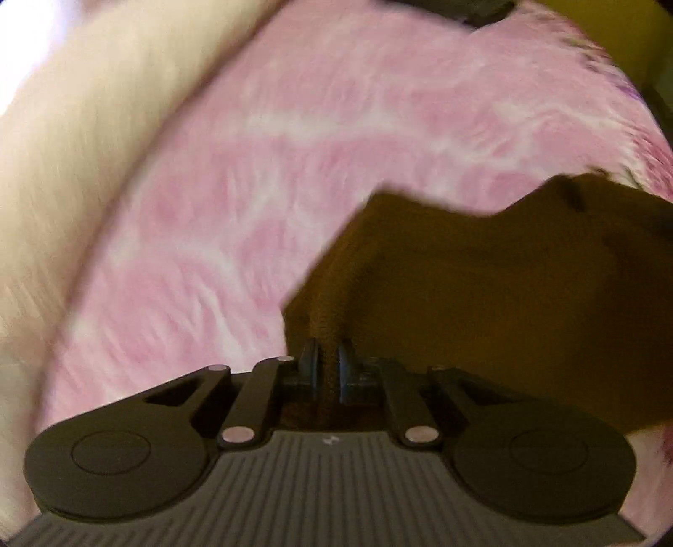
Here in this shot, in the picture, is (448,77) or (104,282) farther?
(448,77)

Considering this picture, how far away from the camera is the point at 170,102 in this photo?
291 mm

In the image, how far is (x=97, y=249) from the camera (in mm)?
247

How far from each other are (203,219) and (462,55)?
1.380 ft

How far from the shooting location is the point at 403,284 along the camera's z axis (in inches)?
7.11

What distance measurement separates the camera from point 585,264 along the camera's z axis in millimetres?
165

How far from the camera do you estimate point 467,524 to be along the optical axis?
3.4cm

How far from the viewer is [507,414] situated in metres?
0.060

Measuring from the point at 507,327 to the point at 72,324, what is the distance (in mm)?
347

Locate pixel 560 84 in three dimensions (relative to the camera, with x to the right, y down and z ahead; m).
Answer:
(0.352, -0.286, 0.321)

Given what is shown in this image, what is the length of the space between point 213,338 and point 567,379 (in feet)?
0.742

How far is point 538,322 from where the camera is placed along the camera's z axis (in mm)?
154

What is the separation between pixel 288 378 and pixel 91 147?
299 mm

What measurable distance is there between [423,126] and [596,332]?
0.792ft

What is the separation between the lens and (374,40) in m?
0.384

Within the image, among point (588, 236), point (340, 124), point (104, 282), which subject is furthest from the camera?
point (340, 124)

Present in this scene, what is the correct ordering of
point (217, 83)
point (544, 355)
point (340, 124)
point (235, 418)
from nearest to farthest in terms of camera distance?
point (235, 418), point (544, 355), point (340, 124), point (217, 83)

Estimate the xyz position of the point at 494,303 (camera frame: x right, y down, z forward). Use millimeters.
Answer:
(96, 20, 168)

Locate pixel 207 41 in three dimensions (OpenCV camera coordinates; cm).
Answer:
(-17.1, -31.4, 32.2)

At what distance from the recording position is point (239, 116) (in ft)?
1.025

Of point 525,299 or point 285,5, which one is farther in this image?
point 285,5

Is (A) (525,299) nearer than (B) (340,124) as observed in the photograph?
Yes

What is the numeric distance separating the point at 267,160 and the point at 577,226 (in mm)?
270
